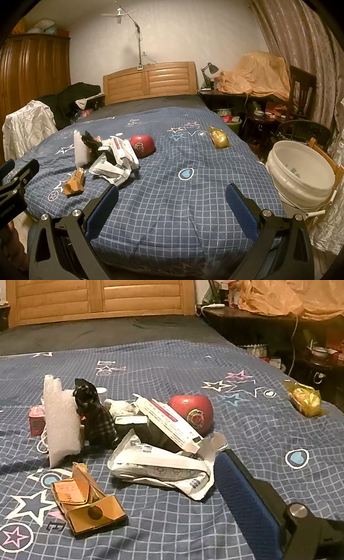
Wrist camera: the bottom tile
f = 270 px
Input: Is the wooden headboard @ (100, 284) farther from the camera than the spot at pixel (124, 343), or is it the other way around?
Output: The wooden headboard @ (100, 284)
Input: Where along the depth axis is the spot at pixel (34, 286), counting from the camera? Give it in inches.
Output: Around 66.3 inches
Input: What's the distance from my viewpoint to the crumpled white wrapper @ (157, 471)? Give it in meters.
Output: Around 0.322 meters
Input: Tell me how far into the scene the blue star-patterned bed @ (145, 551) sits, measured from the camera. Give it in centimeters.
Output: Around 23.5 centimeters
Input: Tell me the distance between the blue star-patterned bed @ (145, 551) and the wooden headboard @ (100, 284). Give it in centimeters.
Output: Around 197.6 centimeters
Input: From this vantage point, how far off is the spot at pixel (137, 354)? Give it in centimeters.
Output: Around 93.3 centimeters
